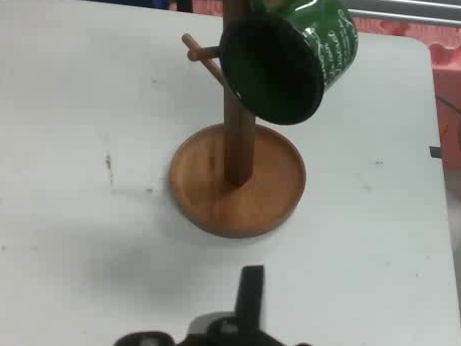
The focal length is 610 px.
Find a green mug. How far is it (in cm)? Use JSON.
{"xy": [282, 54], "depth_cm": 52.8}
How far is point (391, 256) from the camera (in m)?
0.64
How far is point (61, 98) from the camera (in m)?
0.73
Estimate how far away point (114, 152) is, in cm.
69.1
